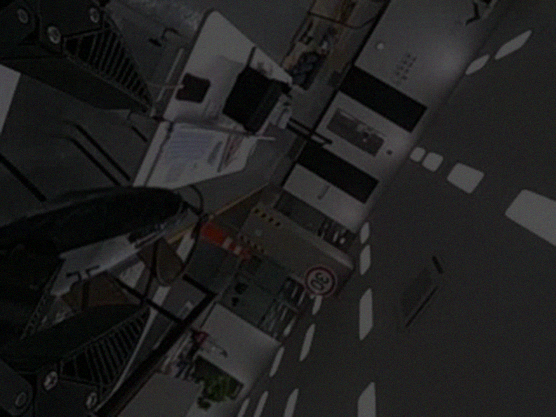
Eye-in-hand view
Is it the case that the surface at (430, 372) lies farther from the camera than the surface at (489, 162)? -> No
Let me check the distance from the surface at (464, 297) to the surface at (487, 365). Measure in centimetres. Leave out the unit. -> 83
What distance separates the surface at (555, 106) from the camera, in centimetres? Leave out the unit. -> 358
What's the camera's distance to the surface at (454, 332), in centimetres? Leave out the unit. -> 307
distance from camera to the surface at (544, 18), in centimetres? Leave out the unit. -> 534
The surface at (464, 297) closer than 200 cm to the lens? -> No
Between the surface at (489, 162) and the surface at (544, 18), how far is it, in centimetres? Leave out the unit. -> 284
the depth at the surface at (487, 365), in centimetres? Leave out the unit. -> 246
